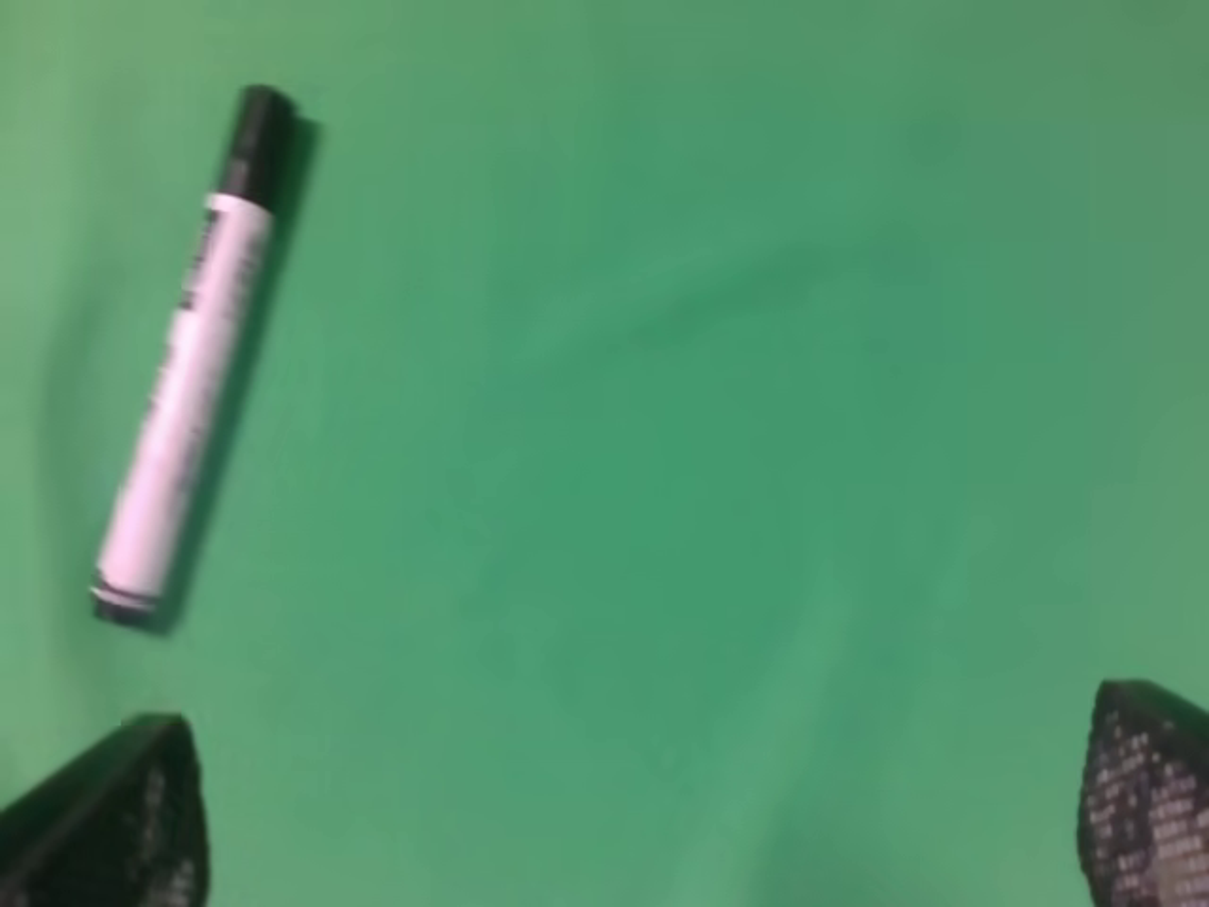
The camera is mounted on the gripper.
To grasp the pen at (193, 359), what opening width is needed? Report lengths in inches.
0.8 in, roughly.
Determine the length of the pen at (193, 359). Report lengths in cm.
I'd say 14.6 cm.
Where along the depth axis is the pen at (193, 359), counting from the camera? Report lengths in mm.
That's 299 mm.
